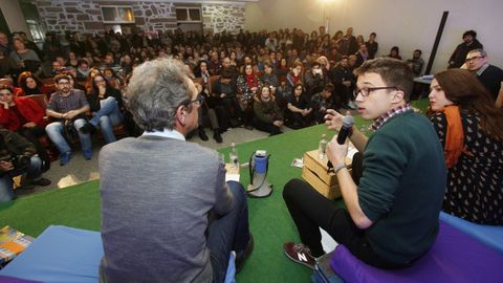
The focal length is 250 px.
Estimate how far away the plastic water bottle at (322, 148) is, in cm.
218.9
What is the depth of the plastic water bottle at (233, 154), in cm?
242.4
